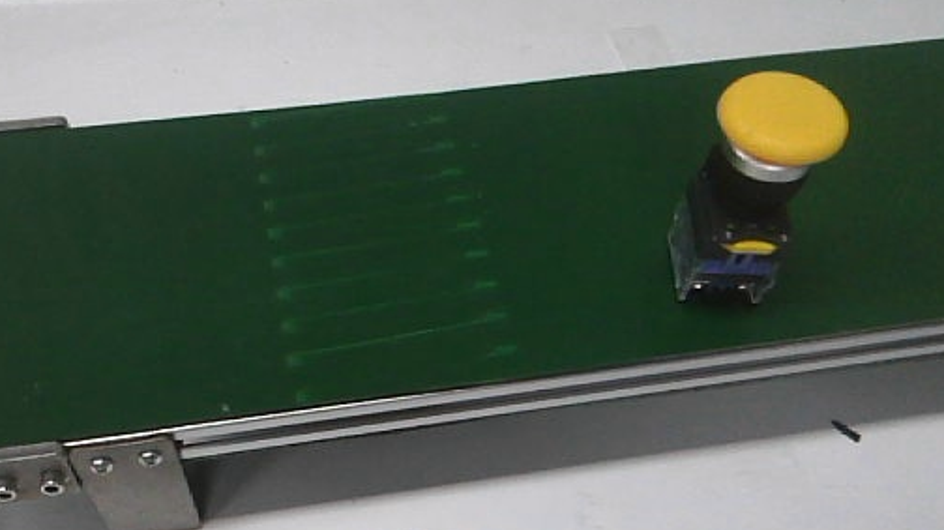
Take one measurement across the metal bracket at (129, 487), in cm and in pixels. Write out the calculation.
Physical size ~ 3.4 cm
Edge pixels: (88, 494), (184, 478)
Apparent size = sqrt((184 - 88)**2 + (494 - 478)**2) = 97 px
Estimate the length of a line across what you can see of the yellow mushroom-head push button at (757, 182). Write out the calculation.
Physical size ~ 7.6 cm
Edge pixels: (714, 296), (798, 76)
Apparent size = sqrt((798 - 714)**2 + (296 - 76)**2) = 235 px
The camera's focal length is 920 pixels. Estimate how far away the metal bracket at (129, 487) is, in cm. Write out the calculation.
Distance = focal length * physical size / apparent size = 920 * 3.4 / 97 = 32.2 cm
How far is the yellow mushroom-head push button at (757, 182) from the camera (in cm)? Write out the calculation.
Distance = focal length * physical size / apparent size = 920 * 7.6 / 235 = 29.8 cm
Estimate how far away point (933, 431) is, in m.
0.393
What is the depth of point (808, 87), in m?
0.291
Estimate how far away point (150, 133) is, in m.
0.376
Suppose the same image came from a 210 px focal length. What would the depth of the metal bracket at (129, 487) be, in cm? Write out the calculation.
Distance = focal length * physical size / apparent size = 210 * 3.4 / 97 = 7.4 cm
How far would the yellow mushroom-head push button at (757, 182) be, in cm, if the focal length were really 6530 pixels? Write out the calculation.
Distance = focal length * physical size / apparent size = 6530 * 7.6 / 235 = 211.2 cm
